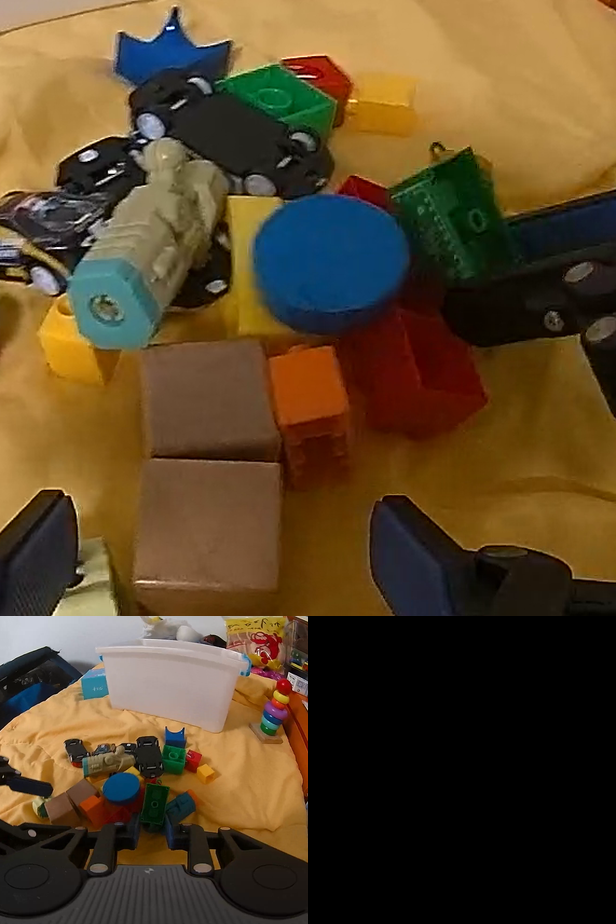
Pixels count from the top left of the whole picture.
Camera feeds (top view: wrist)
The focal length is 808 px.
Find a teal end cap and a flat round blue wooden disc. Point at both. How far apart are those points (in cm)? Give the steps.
Teal end cap: pixel (121, 302), depth ≈ 18.2 cm
Flat round blue wooden disc: pixel (329, 261), depth ≈ 19.4 cm
Difference across the image ≈ 5.0 cm
Depth difference = 19.4 − 18.2 = 1.2 cm
Straight-line distance = √(difference across the image² + depth difference²) = √(5.0² + 1.2²) = 5.1 cm
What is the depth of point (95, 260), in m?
0.184
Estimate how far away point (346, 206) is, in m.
0.204
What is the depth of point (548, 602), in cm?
8.6
